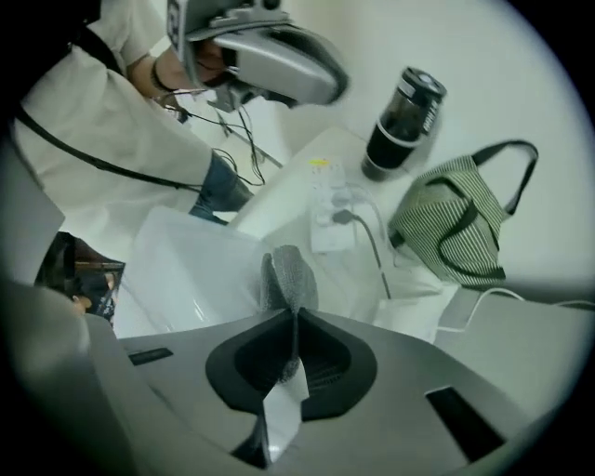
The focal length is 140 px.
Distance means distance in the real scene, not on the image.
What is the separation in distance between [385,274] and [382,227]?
117mm

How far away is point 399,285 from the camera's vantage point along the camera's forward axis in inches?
11.17

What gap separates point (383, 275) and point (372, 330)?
0.27 meters

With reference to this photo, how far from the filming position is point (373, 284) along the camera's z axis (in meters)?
0.30

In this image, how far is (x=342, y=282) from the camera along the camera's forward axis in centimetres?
32.0

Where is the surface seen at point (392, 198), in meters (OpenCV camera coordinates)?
(0.261, -0.100, 0.333)

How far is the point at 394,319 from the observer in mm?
257

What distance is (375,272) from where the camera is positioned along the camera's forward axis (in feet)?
1.00

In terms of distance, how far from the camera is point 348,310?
0.30 m

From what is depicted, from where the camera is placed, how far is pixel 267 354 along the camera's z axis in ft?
0.26

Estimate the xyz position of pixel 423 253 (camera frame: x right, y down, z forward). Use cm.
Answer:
(27.2, 3.9, 24.2)

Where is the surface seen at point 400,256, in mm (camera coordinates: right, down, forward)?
(254, 51, 299)

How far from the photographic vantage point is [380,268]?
30.4cm

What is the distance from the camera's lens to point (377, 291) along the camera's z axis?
29.3 cm
